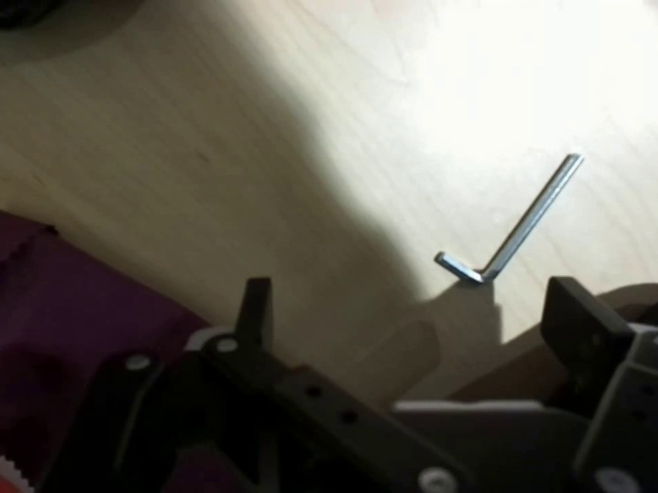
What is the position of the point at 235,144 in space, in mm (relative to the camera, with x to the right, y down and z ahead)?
(-32, -36, 174)

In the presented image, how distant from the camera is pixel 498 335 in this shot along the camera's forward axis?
0.637 feet

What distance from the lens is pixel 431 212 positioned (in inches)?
7.23

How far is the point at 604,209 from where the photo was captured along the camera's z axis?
0.618 ft

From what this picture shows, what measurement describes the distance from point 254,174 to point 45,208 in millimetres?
73

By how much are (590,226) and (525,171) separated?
0.109 ft

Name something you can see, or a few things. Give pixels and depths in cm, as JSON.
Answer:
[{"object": "purple cloth", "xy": [54, 307], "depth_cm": 15.5}, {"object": "silver L-shaped metal rod", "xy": [530, 223], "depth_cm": 18.6}]

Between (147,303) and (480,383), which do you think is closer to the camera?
(147,303)

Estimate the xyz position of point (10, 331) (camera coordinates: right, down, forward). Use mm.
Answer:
(-95, 25, 147)

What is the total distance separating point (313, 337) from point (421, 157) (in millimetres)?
77

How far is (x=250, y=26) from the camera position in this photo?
168 mm

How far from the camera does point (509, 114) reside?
18.0 cm

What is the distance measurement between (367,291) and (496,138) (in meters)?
0.072

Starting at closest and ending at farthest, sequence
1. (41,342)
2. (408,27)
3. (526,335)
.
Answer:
1. (41,342)
2. (408,27)
3. (526,335)

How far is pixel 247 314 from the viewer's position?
132mm

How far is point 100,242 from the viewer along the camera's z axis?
0.175 metres

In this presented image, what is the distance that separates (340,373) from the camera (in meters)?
0.191

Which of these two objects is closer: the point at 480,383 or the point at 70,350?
the point at 70,350
